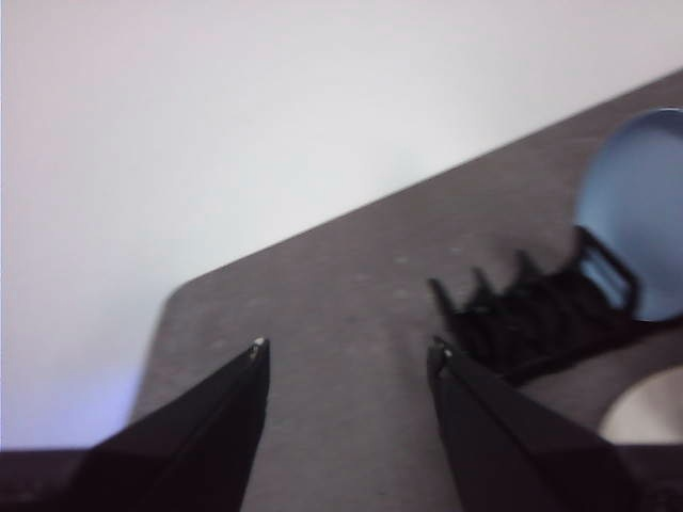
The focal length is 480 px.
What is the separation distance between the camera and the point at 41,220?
2.697 feet

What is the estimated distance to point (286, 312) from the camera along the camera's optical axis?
74.0 cm

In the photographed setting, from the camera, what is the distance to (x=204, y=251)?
0.902m

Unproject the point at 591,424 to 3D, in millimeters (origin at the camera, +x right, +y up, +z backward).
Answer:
(220, -152, -443)

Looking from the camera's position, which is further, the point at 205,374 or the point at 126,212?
the point at 126,212

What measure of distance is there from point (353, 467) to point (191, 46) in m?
0.625

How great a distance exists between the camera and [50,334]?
928mm

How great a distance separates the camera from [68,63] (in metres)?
0.719

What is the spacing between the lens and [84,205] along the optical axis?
822mm

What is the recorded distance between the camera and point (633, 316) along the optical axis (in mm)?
473

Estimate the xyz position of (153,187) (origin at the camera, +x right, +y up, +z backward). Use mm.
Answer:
(-333, 118, -825)

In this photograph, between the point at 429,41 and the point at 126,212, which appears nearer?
the point at 429,41

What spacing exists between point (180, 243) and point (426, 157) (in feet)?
1.546

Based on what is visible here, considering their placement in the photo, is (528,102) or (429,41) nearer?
(429,41)

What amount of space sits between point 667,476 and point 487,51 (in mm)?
827

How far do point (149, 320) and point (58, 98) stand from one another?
0.429 metres

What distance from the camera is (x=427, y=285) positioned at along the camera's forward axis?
0.664m

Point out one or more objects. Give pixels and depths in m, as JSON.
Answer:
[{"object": "blue plate", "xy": [635, 208], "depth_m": 0.505}, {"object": "black plate rack", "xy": [522, 321], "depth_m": 0.538}]
